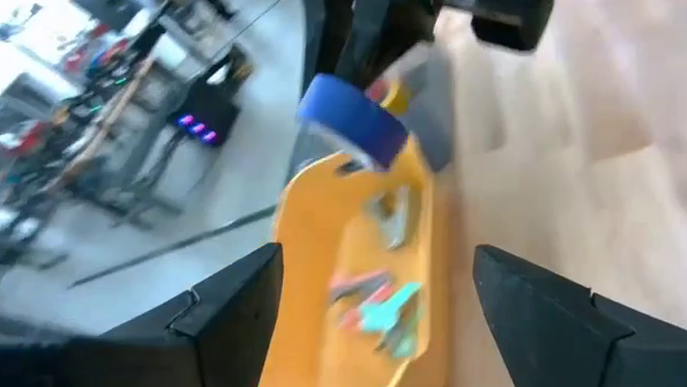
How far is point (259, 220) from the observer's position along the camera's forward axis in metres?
2.279

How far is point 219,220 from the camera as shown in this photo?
2664mm

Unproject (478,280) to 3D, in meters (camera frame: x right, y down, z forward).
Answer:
(0.038, 0.024, 0.103)

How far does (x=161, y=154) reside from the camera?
353.7 centimetres

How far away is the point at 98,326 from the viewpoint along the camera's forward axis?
10.034ft

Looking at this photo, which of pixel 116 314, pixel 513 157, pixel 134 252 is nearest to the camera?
pixel 513 157

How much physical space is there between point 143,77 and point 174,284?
2.005 m

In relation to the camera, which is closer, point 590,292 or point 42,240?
point 590,292

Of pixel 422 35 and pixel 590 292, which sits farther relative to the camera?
pixel 422 35

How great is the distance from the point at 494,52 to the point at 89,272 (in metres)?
4.527

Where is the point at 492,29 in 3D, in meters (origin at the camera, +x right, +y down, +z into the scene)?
(0.081, -0.089, 0.201)

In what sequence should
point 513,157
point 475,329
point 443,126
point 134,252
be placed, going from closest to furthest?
1. point 475,329
2. point 513,157
3. point 443,126
4. point 134,252

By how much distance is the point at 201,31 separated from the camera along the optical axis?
4.199 metres

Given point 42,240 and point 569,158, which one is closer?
point 569,158

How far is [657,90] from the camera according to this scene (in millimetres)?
255

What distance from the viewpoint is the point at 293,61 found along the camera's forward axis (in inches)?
134.34

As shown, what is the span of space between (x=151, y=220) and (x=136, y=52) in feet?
5.242

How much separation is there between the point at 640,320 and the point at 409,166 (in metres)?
0.259

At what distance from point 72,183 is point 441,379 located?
149.55 inches

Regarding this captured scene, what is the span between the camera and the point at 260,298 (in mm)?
76

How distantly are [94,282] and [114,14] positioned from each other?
2.573 meters

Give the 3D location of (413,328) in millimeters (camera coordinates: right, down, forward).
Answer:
(53, 101, 277)

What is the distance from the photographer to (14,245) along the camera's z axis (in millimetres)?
3887
